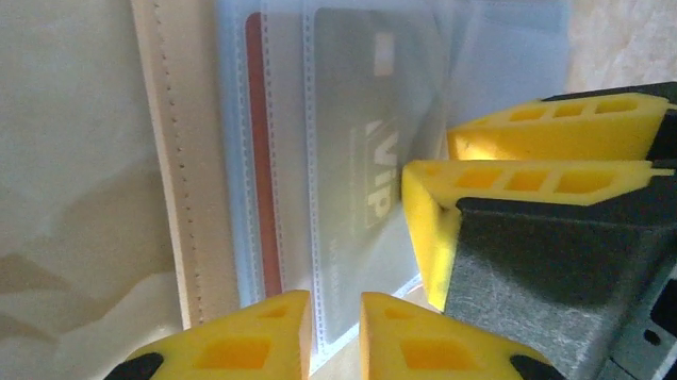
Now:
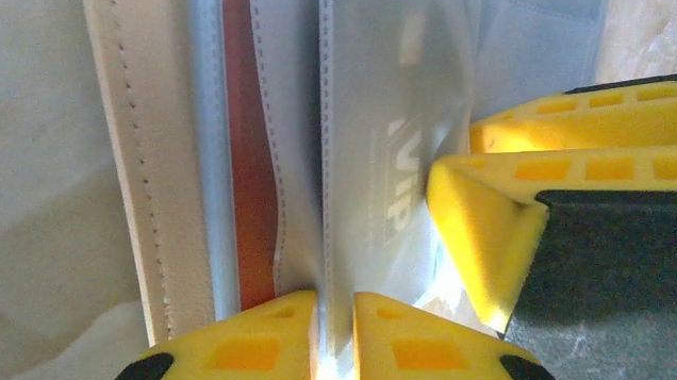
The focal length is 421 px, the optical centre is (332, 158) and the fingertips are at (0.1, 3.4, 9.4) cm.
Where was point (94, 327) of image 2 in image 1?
[132, 293]
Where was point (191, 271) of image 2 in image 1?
[218, 251]
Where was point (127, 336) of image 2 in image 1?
[159, 304]
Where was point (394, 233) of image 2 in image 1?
[375, 218]
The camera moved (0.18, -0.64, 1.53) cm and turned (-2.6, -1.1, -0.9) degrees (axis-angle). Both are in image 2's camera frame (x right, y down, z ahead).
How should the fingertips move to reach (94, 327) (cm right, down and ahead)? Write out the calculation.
Match in image 1: (132, 293)
Lens distortion: small
With the camera's turn undone = (132, 293) rotated by (2.6, 1.1, 0.9) degrees = (142, 268)
Shift in y = 268 - 327 = -59 px
Pixels from centre = 268 - 158 = 110 px
Depth = (focal length * move down - pixels from centre * move ahead) / shift = (421 * (-0.64) - 110 * 1.53) / (-59) = (-269.44 - 168.3) / (-59) = -437.74 / (-59) = 7.4 cm
Right of the camera = (x - centre x) * depth / focal length = (94 - 332) * 7.4 / 421 = -4.2 cm
Down from the camera = (y - centre y) * depth / focal length = (327 - 158) * 7.4 / 421 = 3.0 cm
Offset = (right, down, depth) - fingertips = (-4.2, 3.0, 7.4) - (0.1, 3.4, 9.4) = (-4.3, -0.4, -2.0) cm
Is that point where the fingertips would close? maybe
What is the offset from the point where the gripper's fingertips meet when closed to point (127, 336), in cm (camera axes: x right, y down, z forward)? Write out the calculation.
Match in image 1: (159, 304)
Lens distortion: small
With the camera's turn undone = (159, 304) rotated by (2.6, 1.1, 0.9) degrees = (169, 279)
Shift in y = 279 - 336 = -57 px
Pixels from centre = 279 - 158 = 121 px
Depth = (focal length * move down - pixels from centre * move ahead) / shift = (421 * (-0.64) - 121 * 1.53) / (-57) = (-269.44 - 185.13) / (-57) = -454.57 / (-57) = 8.0 cm
Right of the camera = (x - centre x) * depth / focal length = (127 - 332) * 8.0 / 421 = -3.9 cm
Down from the camera = (y - centre y) * depth / focal length = (336 - 158) * 8.0 / 421 = 3.4 cm
Offset = (right, down, depth) - fingertips = (-3.9, 3.4, 8.0) - (0.1, 3.4, 9.4) = (-4.0, 0.0, -1.4) cm
Is that point where the fingertips would close? maybe
